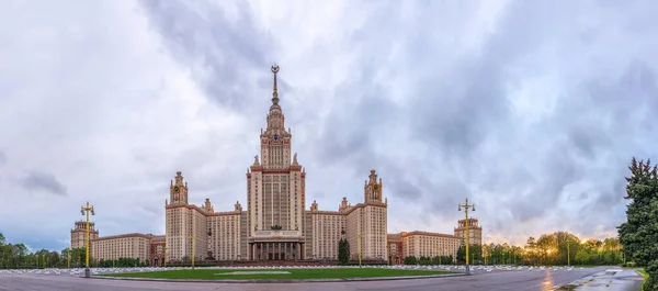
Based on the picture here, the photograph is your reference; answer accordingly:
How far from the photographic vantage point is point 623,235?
82.0 feet

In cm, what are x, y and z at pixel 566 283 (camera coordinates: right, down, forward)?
(1760, 1024, 3672)

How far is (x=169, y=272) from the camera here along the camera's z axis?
208ft

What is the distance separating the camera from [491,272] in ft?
200

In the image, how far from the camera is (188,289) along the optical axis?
31.8 metres

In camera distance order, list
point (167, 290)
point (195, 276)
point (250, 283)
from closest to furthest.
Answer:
point (167, 290)
point (250, 283)
point (195, 276)

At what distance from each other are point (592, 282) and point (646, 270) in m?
18.0

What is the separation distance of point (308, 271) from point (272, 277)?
654 inches

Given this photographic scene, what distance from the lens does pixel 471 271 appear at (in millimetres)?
62812

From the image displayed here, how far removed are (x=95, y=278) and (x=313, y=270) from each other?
27.8m

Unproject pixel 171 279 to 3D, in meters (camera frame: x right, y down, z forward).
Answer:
(-13.65, 11.61, 42.97)

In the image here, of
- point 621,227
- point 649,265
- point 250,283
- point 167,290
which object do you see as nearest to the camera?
point 649,265

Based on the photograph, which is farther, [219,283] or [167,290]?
[219,283]

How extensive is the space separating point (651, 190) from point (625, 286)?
1334cm

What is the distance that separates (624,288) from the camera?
3148 centimetres

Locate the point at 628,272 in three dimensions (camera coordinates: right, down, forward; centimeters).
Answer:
(3420, 1450, 5647)

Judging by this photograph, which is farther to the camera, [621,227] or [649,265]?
[621,227]

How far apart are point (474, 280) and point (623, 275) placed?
783 inches

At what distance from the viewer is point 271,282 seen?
38.3 metres

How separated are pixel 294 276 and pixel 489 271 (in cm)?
2997

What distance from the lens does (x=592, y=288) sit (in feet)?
105

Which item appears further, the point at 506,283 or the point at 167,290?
the point at 506,283

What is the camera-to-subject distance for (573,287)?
33000mm
